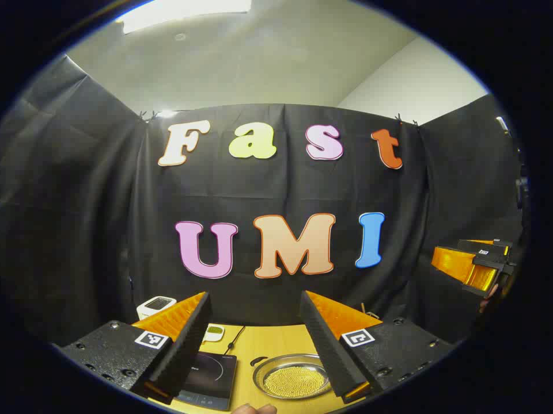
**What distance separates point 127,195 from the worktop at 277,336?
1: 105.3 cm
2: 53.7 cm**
1: 105.3 cm

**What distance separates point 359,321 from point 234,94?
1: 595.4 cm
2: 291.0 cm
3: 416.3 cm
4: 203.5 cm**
4: 203.5 cm

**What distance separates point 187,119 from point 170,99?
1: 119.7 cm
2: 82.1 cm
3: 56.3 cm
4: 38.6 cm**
1: 119.7 cm

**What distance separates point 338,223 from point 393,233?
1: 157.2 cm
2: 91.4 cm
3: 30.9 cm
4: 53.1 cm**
3: 30.9 cm

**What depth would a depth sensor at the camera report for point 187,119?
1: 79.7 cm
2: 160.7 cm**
1: 79.7 cm

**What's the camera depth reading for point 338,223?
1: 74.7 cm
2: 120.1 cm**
1: 74.7 cm

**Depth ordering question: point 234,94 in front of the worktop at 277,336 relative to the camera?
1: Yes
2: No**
2: No

